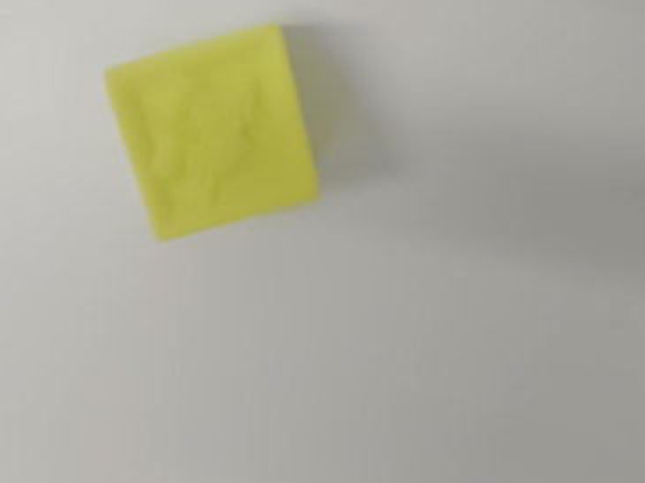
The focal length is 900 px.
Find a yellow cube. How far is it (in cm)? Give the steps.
Pixel: (208, 112)
Edge pixels: (191, 47), (237, 218)
Span in pixels = √((237 - 191)² + (218 - 47)²) = 177 px
True span ≈ 5.3 cm
Distance = focal length × true span / span in pixels = 900 × 5.3 / 177 = 26.9 cm
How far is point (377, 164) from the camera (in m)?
0.325
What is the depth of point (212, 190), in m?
0.276
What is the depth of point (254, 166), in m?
0.274
